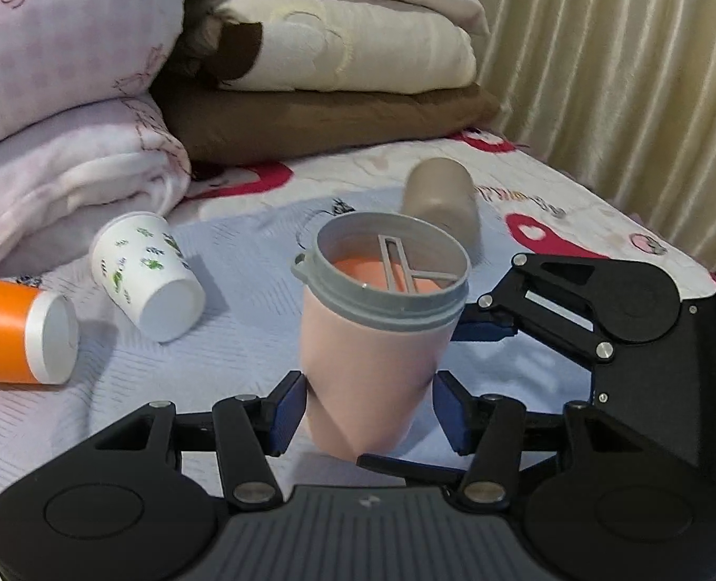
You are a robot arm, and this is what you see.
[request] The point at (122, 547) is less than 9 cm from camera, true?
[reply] Yes
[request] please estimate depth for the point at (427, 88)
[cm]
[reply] 63 cm
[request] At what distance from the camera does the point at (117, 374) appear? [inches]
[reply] 9 in
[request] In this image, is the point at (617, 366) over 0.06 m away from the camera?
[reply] Yes
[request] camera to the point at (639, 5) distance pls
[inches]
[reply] 23 in
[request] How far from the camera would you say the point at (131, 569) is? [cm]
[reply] 4 cm
